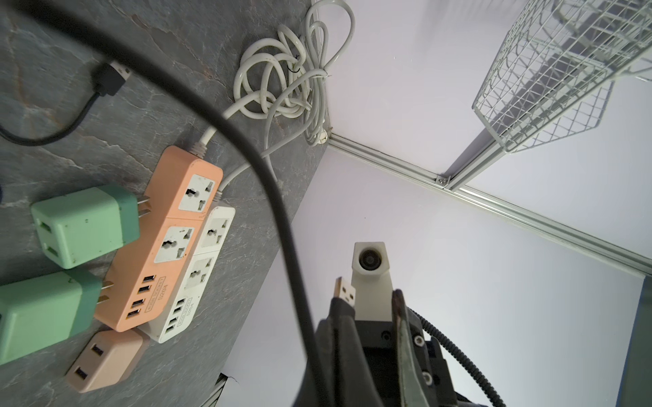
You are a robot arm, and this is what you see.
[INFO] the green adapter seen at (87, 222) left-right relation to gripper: Left
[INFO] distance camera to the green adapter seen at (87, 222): 15.1 centimeters
